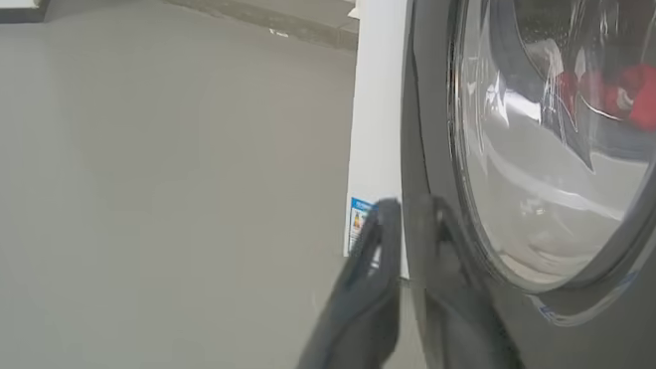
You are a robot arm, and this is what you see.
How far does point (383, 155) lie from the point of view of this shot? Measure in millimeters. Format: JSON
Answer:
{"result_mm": 588}
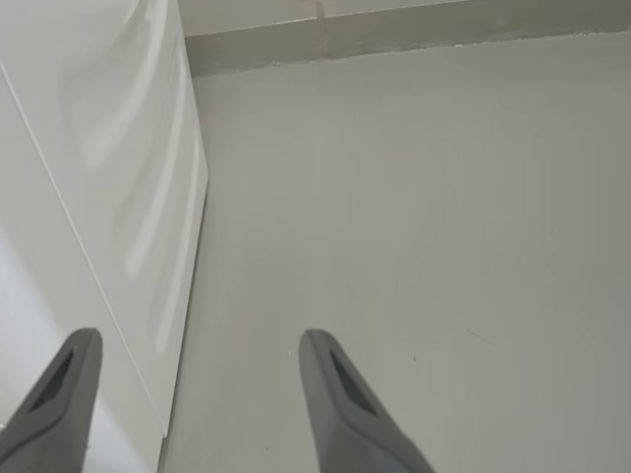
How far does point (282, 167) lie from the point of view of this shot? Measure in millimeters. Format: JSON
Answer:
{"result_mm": 747}
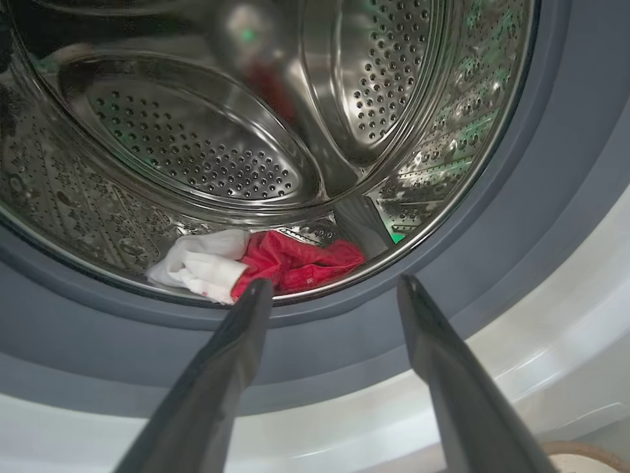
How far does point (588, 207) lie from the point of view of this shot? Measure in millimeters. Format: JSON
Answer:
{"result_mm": 167}
